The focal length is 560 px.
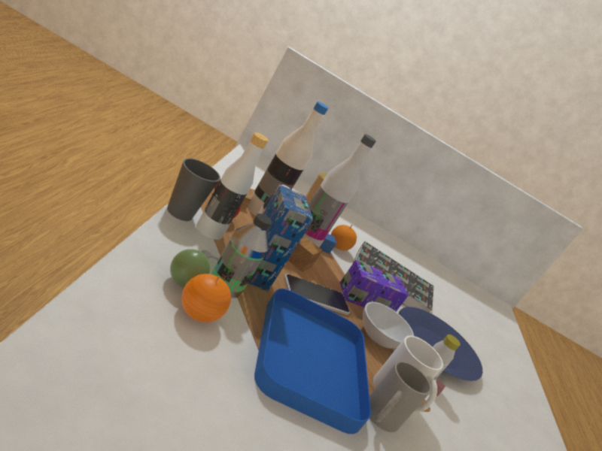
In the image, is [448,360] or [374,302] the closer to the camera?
[448,360]

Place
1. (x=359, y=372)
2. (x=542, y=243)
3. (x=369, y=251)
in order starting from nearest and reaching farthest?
(x=359, y=372) < (x=369, y=251) < (x=542, y=243)

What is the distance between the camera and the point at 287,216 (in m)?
1.000

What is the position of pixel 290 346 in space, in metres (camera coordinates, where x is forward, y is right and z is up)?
(0.964, -0.019, -0.208)

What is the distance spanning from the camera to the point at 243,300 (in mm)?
1012

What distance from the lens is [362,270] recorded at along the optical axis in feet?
3.979

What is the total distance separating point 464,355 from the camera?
1272 millimetres

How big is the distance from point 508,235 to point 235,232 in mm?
1021

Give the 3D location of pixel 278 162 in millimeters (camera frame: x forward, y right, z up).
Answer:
(1283, -53, 144)

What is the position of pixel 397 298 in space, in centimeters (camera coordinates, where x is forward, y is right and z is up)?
(123.0, 21.3, -16.2)

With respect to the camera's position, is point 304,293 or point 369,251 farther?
point 369,251

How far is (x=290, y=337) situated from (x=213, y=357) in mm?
183

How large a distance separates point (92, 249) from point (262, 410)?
1.391 meters

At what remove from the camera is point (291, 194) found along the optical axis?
105.9cm

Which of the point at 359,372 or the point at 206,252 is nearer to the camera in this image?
the point at 359,372

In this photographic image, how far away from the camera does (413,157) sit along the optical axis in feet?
5.374

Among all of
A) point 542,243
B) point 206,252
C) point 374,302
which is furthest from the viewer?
point 542,243

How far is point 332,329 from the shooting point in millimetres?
1080

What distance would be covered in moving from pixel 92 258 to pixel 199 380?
1.310 m

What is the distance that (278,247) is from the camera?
40.57 inches

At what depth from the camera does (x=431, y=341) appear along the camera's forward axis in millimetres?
1256

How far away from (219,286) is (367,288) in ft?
1.398

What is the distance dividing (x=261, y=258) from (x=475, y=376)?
1.834 ft
